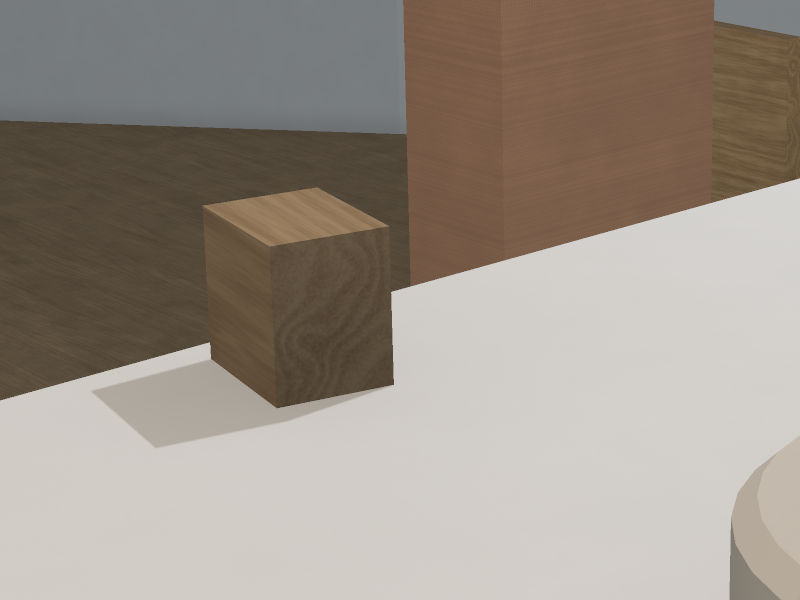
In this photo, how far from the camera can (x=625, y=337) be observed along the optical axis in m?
0.551

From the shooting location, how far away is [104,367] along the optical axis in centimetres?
289.4

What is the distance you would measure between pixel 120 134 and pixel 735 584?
370.7 cm

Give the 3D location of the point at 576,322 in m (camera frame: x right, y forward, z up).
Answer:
(0.042, 0.562, -0.005)

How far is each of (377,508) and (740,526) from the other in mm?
108

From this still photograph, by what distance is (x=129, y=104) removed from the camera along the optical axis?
407.1cm

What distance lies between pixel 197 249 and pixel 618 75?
172.7 centimetres

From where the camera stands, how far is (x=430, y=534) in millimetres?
446

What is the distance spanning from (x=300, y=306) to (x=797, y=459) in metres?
0.153

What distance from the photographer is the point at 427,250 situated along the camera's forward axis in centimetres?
173.3

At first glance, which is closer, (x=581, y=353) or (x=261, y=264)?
(x=261, y=264)

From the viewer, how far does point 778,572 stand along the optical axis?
0.349 m

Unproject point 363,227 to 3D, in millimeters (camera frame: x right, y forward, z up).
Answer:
(-8, 513, 16)

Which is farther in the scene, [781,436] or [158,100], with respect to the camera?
[158,100]

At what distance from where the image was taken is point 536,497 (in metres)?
0.462

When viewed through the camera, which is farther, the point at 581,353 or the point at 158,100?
the point at 158,100

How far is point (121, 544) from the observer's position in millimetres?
446
